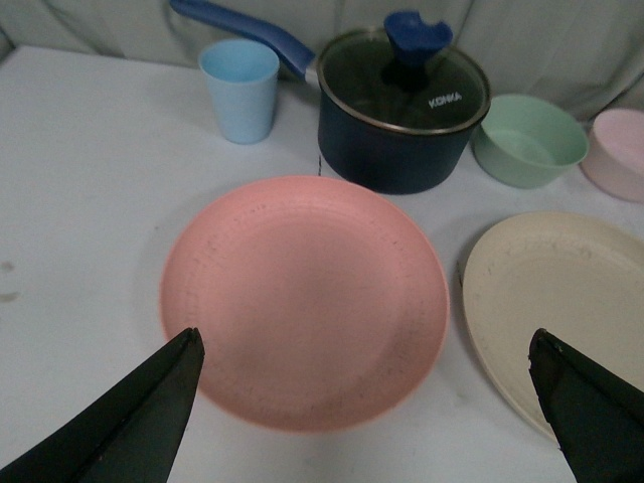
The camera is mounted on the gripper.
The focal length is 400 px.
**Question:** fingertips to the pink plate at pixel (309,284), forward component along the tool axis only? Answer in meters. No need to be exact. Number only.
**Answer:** 0.20

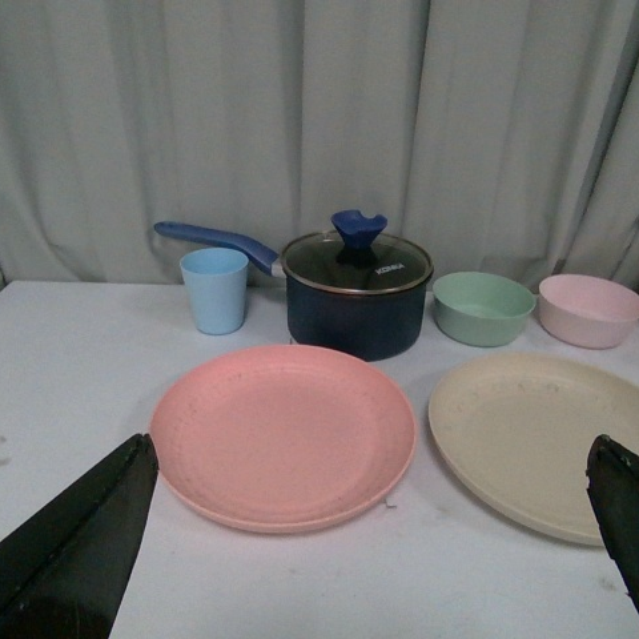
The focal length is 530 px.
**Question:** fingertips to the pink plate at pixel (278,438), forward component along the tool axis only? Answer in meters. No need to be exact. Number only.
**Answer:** 0.28

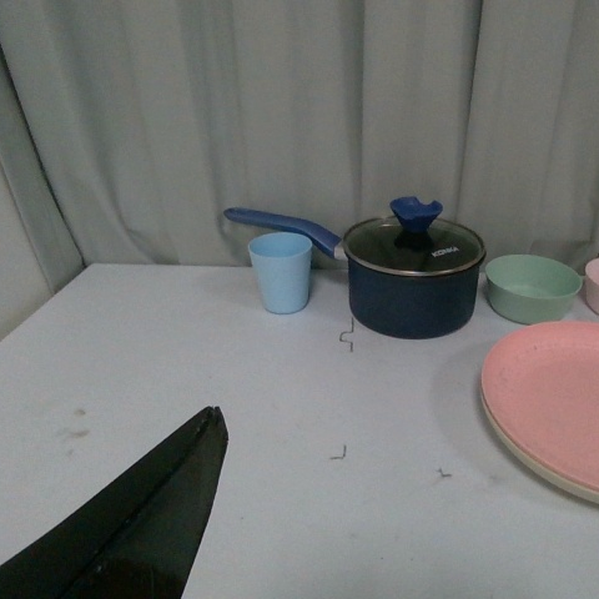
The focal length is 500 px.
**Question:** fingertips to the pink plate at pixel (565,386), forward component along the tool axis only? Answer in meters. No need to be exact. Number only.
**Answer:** 0.31

